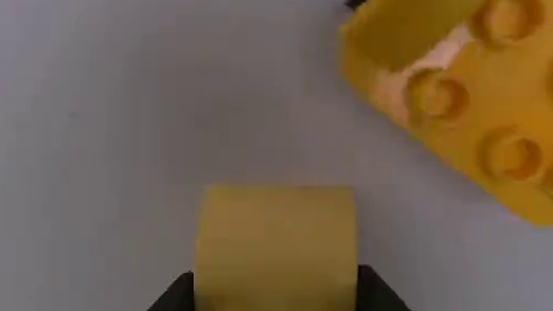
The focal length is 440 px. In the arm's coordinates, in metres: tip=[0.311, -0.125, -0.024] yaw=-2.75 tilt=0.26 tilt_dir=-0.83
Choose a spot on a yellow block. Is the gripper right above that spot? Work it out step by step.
Yellow block: pixel (276, 248)
Where the gripper would land: (276, 292)
Offset right in the picture ~ 0.001 m
Offset up in the picture ~ 0.017 m
Picture right, in the arm's axes = (cos(yaw), sin(yaw)) = (cos(-2.75), sin(-2.75)) = (-0.924, -0.382)
Picture up, in the arm's axes = (-sin(yaw), cos(yaw)) = (0.382, -0.924)
Move = offset right * picture right + offset up * picture up = 0.001 * (-0.924, -0.382) + 0.017 * (0.382, -0.924) = (0.006, -0.016) m
New position = tip + move = (0.311, -0.125) + (0.006, -0.016) = (0.317, -0.141) m
Distance to move = sqrt(0.006**2 + (-0.016)**2) = 0.017 m
Lined up (within 0.02 m)? 0.017 < 0.02, so yes
